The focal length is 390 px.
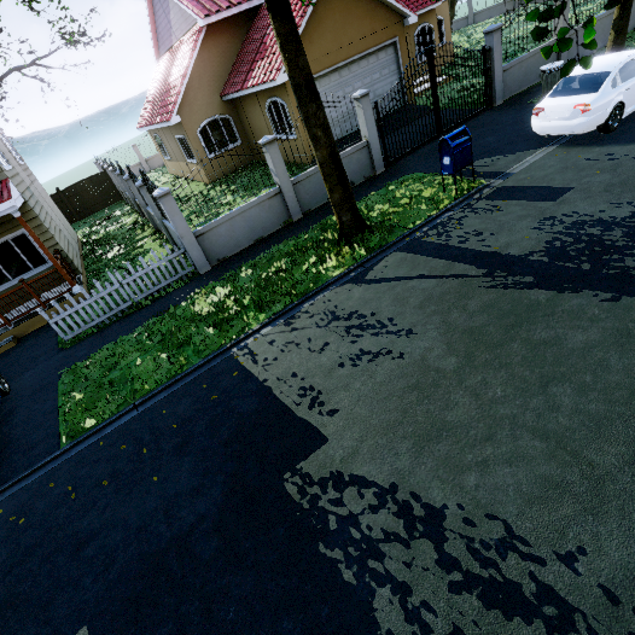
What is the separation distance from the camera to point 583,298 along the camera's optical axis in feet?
19.6

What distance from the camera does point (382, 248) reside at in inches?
361

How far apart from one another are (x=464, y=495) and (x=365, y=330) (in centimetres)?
334

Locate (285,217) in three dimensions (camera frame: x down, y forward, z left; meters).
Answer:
(-3.09, 12.11, 1.03)

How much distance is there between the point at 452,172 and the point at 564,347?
235 inches

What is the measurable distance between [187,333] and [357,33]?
47.1 ft

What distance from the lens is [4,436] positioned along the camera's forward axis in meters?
7.69

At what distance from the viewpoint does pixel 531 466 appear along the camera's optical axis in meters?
4.23

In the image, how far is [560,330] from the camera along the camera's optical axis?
221 inches

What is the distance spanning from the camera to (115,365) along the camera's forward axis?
8.60 meters

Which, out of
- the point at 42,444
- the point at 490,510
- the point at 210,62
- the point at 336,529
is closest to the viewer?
the point at 490,510

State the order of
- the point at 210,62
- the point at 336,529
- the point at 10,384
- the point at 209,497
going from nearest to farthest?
the point at 336,529 → the point at 209,497 → the point at 10,384 → the point at 210,62

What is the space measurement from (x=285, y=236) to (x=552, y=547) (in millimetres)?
9575

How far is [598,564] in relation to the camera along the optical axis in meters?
3.41

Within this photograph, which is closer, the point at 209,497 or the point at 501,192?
the point at 209,497

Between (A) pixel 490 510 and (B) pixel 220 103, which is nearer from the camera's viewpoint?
(A) pixel 490 510

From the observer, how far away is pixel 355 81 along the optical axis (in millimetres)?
16451

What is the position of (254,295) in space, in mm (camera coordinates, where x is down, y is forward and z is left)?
(-513, 8995, 1505)

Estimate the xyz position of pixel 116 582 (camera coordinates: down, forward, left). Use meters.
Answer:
(3.24, 4.52, 2.47)

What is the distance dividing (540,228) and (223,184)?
15323 millimetres

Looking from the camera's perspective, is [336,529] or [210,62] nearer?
[336,529]

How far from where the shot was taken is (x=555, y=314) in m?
5.88

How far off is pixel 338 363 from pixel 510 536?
3.37 meters
